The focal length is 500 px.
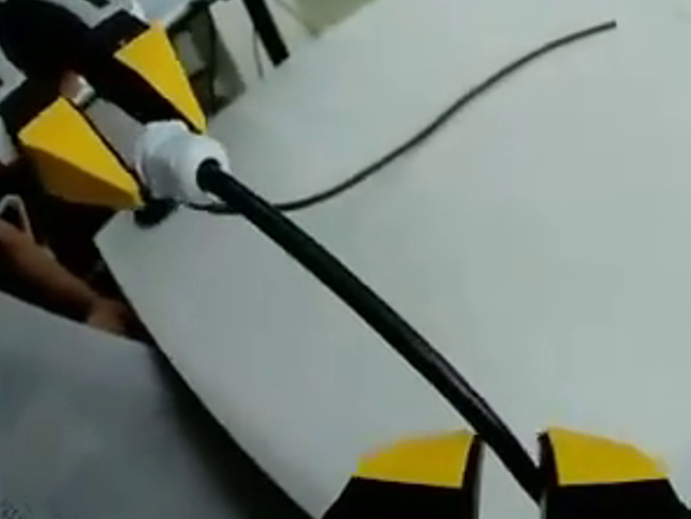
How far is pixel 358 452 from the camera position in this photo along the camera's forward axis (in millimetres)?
269

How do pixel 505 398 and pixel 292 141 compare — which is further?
pixel 292 141

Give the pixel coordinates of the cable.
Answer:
(356, 302)

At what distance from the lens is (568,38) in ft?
1.44

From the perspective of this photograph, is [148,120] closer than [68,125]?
No

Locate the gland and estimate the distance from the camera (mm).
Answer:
(180, 164), 129 mm

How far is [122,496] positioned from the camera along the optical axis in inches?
9.61

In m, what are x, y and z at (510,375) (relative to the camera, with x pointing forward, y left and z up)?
(0.258, -0.088, -0.066)

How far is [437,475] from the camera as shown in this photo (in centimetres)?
8.5

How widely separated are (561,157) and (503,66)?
158mm

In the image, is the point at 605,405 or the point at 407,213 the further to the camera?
the point at 407,213

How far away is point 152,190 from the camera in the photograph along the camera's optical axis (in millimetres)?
146

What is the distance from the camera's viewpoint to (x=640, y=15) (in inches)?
16.69

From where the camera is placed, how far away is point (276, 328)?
13.84 inches

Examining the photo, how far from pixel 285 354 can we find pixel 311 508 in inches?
4.26

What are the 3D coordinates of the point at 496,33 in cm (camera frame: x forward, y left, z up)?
(49.6, -16.1, 25.4)

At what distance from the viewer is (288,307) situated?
14.15 inches

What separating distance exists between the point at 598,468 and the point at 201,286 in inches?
14.79

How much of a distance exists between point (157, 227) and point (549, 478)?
0.49 m
